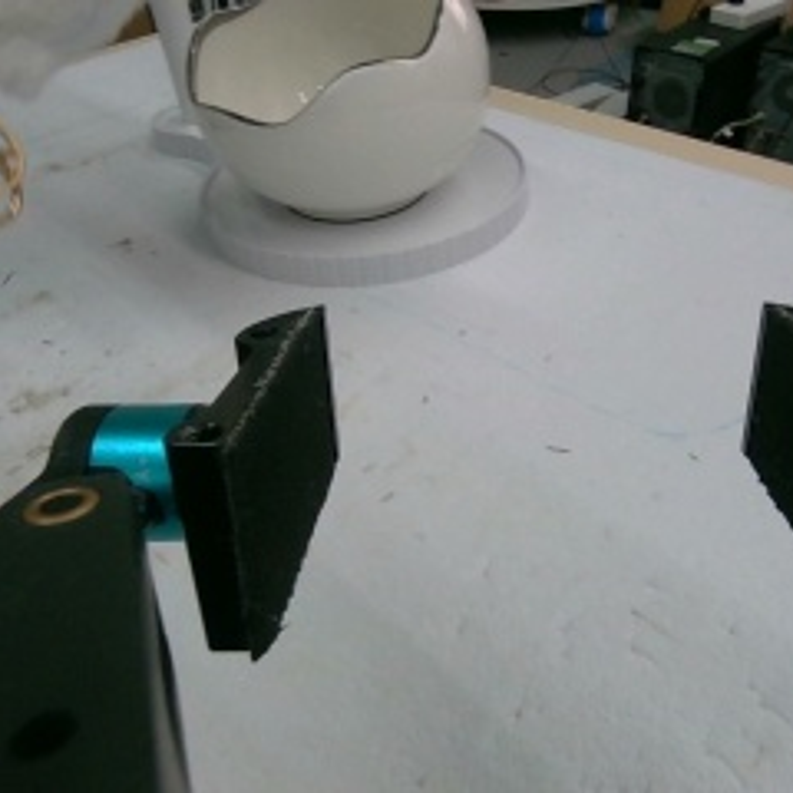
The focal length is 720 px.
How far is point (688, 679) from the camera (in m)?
0.18
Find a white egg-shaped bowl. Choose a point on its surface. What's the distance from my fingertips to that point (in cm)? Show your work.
Where the fingertips would meet: pixel (541, 437), depth ≈ 11.2 cm
White egg-shaped bowl: pixel (338, 84), depth ≈ 26.8 cm
Ahead = object depth − fingertip depth = 26.8 − 11.2 = 15.6 cm
Right of the fingertips ≈ -6.4 cm
Down from the fingertips ≈ -12.3 cm
Distance = √(ahead² + right² + down²) = √(15.6² + (-6.4)² + (-12.3)²) = 20.9 cm
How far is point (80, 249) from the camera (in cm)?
35.3
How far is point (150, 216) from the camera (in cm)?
37.6
